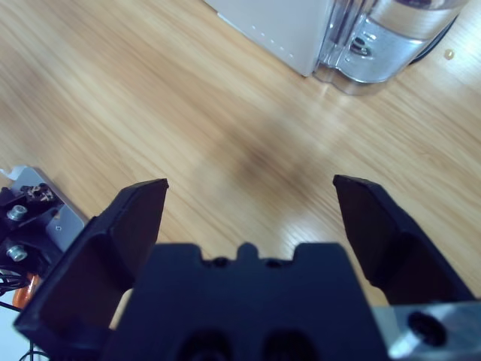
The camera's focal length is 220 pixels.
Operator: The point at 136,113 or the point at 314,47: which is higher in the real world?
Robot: point at 314,47
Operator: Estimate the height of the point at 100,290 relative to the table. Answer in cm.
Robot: 16.4
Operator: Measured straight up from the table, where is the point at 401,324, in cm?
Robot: 18.2
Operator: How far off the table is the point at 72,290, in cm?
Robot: 17.6
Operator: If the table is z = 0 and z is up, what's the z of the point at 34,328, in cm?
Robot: 18.9
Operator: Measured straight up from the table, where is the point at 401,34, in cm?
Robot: 8.2
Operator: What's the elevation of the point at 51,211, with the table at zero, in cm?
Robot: 1.6
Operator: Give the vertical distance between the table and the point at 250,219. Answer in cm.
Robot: 0.0
